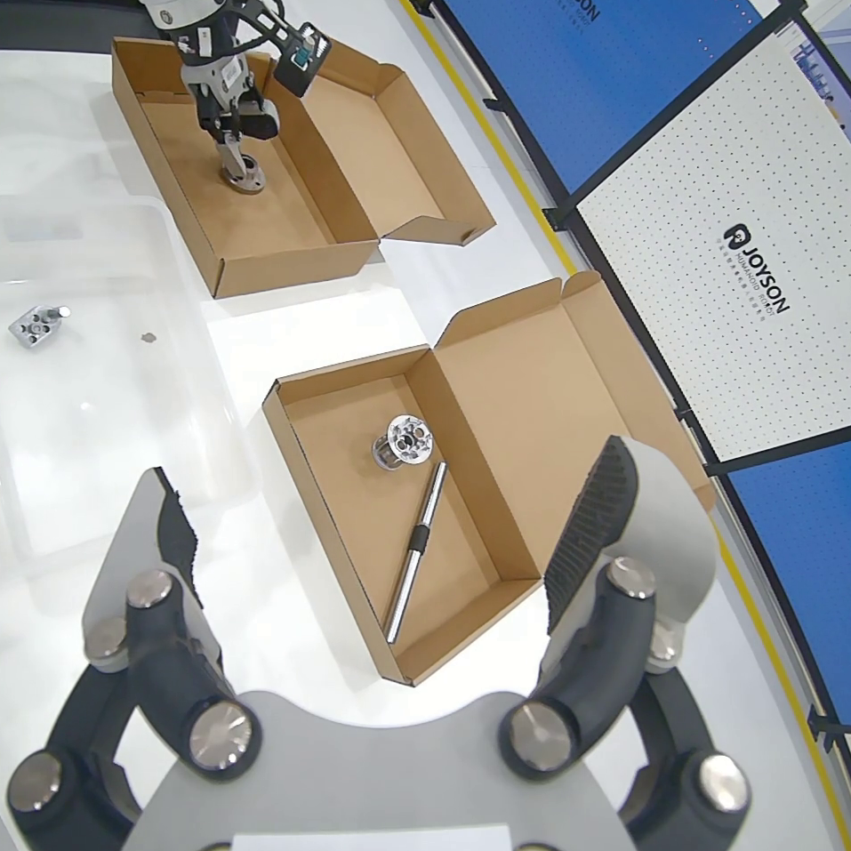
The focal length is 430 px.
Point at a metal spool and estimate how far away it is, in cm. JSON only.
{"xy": [406, 440], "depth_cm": 47.5}
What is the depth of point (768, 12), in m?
1.19
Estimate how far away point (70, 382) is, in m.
0.38
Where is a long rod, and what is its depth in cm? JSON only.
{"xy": [420, 548], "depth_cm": 47.4}
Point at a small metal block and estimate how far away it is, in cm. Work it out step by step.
Pixel: (39, 323)
Edge pixels: (18, 340), (60, 306)
Span in pixels = sqrt((60 - 18)^2 + (340 - 306)^2) = 54 px
True span: about 4.6 cm
Depth = focal length * true span / span in pixels = 430 * 4.6 / 54 = 36.6 cm
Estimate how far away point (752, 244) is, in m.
1.46
